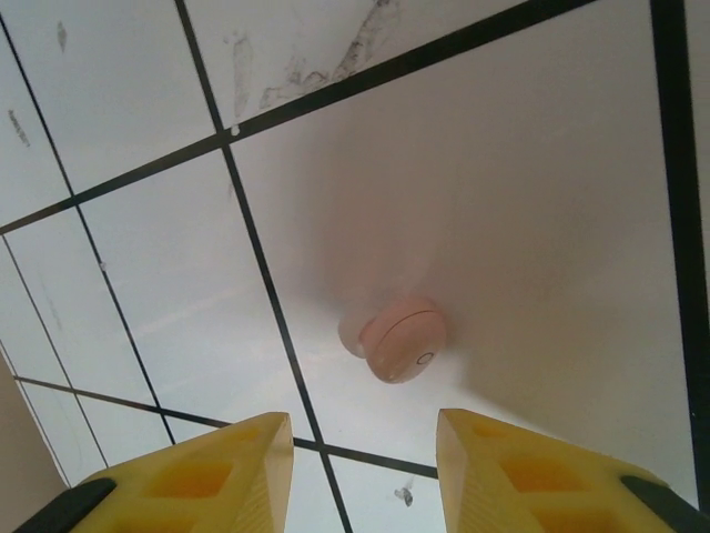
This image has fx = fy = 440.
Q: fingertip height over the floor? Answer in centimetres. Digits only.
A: 2.3
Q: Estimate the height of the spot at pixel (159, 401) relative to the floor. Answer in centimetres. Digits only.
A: 0.0
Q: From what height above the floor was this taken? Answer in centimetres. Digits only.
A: 8.4
